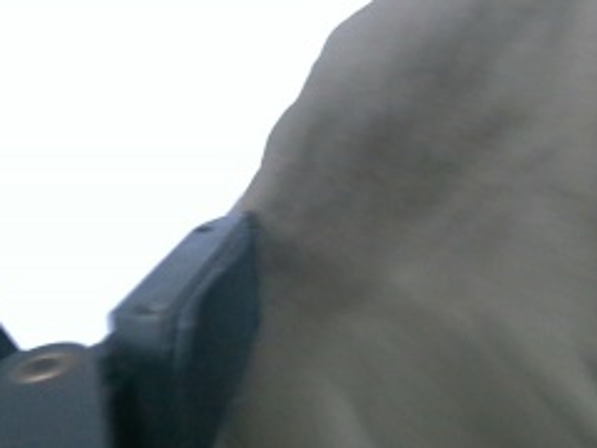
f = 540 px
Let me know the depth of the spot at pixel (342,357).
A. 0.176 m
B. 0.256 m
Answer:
A
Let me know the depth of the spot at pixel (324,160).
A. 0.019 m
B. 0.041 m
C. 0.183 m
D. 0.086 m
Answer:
C
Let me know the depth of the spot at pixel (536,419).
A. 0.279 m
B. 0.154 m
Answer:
B
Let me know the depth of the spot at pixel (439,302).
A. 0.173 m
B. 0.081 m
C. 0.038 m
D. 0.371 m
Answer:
A
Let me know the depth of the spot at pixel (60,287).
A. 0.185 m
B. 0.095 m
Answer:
A
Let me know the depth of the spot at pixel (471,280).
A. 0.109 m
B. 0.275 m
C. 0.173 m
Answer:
C
